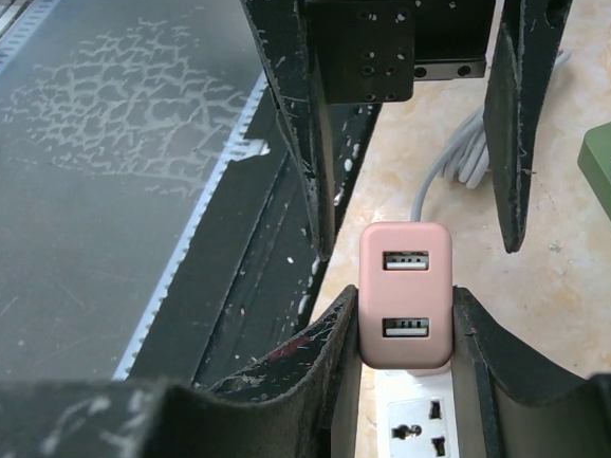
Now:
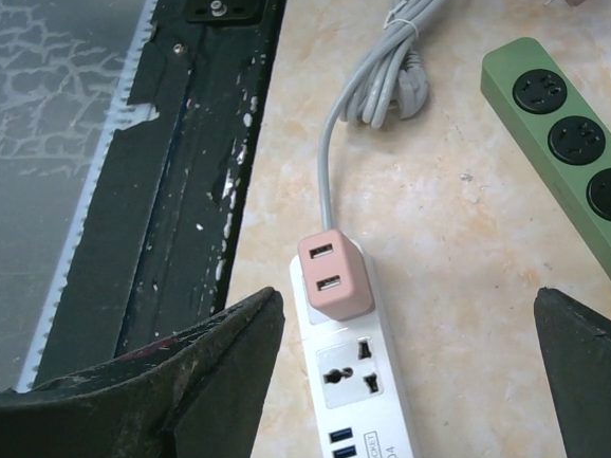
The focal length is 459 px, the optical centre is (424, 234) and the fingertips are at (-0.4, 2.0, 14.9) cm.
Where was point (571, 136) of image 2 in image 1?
out of view
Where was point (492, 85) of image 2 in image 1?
[591, 160]
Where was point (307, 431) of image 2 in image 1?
out of view
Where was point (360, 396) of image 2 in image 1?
[427, 457]
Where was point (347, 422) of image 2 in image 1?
out of view
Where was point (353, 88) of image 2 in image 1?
[455, 148]
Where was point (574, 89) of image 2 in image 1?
out of view
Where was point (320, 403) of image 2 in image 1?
[385, 457]
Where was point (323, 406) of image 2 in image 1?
out of view
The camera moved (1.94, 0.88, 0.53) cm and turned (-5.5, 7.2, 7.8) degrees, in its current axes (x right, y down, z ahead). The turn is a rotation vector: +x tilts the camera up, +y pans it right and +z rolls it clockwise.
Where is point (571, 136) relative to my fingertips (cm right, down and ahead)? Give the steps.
Same point in image 1: out of view, so can't triangulate
Depth ≈ 29.7 cm
Right of the camera = (x - centre x) × depth / focal length = (571 - 424) × 29.7 / 459 = 9.5 cm
Down from the camera = (y - centre y) × depth / focal length = (136 - 234) × 29.7 / 459 = -6.3 cm
Offset = (right, down, depth) - fingertips = (9.5, -6.3, 29.7) - (-0.4, 2.0, 14.9) = (9.9, -8.3, 14.8) cm
Between the fingers? no
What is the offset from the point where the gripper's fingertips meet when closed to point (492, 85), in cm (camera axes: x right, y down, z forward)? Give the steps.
Same point in image 1: (591, 160)
Lens distortion: small
Corrected for the turn = (591, 160) rotated by (5.5, -7.2, -7.8) degrees = (517, 99)
Shift in x = 517 - 492 = 25 px
Pixels from centre = 517 - 424 = 93 px
Depth = (focal length × move right - pixels from centre × move ahead) / shift = (459 × 1.94 - 93 × 0.53) / 25 = (890.46 - 49.29) / 25 = 841.17 / 25 = 33.6 cm
Right of the camera = (x - centre x) × depth / focal length = (492 - 424) × 33.6 / 459 = 5.0 cm
Down from the camera = (y - centre y) × depth / focal length = (85 - 234) × 33.6 / 459 = -10.9 cm
Offset = (right, down, depth) - fingertips = (5.0, -10.9, 33.6) - (-0.4, 2.0, 14.9) = (5.4, -12.9, 18.7) cm
Between the fingers? no
